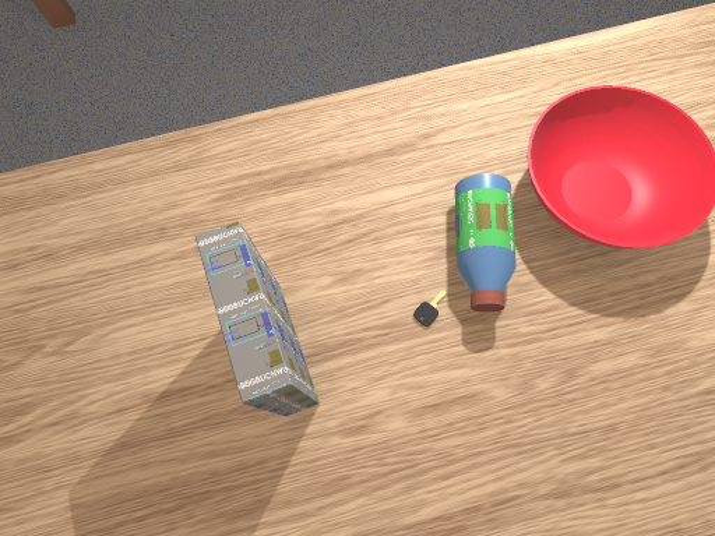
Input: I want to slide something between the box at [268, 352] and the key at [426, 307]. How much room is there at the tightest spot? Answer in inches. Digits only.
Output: 4
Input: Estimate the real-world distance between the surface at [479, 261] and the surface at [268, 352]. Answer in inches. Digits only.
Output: 8
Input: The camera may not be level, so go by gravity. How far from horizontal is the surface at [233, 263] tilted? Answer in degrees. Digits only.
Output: 0
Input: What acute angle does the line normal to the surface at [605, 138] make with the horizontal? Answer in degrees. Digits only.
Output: 48
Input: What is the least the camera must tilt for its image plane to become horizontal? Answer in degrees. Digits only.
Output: 20
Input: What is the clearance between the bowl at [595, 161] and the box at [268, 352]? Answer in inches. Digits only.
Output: 10
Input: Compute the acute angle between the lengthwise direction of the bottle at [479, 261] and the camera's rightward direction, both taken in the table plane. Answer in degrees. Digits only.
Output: 87
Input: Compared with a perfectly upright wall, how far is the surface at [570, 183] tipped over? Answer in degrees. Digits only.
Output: 90
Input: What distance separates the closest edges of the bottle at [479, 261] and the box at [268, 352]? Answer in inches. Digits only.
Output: 6
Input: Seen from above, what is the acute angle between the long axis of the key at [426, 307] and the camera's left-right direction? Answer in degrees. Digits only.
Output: 49
